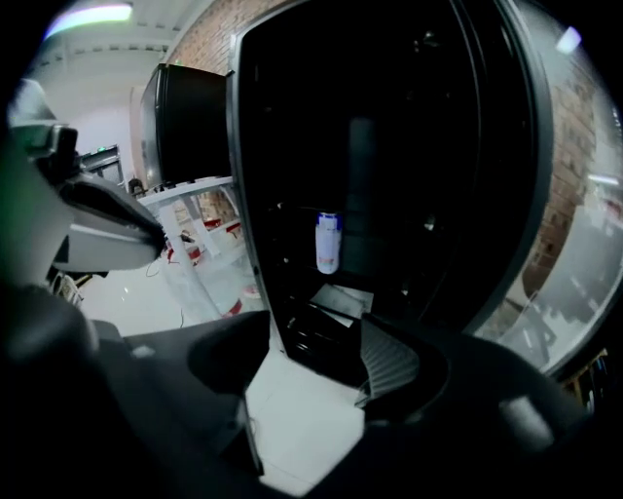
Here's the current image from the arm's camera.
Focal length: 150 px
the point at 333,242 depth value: 0.290 m
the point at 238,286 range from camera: 0.629 m
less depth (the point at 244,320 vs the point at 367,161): The point at 244,320
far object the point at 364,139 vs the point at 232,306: The point at 232,306
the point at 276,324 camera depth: 0.425 m
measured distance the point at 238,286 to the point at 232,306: 0.097 m
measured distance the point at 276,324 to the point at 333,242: 0.328 m
